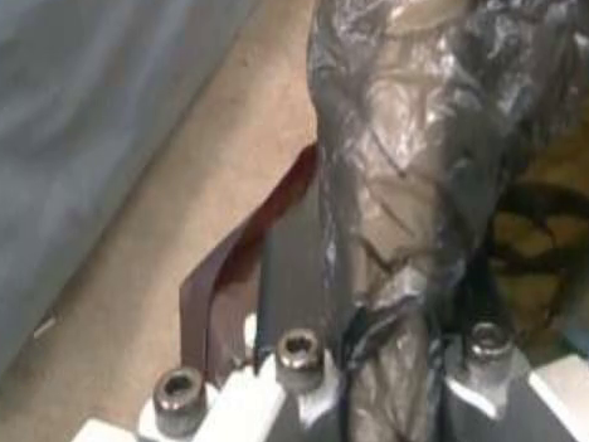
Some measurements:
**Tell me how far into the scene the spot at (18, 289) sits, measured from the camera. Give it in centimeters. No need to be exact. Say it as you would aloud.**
forty-two centimetres

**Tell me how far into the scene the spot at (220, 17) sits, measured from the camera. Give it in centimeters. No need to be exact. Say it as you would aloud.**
seventy centimetres

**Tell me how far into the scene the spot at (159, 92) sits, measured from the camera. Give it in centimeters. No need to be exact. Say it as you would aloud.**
fifty-nine centimetres

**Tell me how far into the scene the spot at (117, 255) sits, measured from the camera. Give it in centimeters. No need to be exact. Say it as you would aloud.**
sixty-six centimetres

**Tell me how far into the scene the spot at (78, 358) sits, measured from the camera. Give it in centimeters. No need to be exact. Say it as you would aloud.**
fifty-eight centimetres

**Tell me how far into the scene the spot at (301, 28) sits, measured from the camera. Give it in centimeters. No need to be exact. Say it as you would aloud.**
ninety-five centimetres

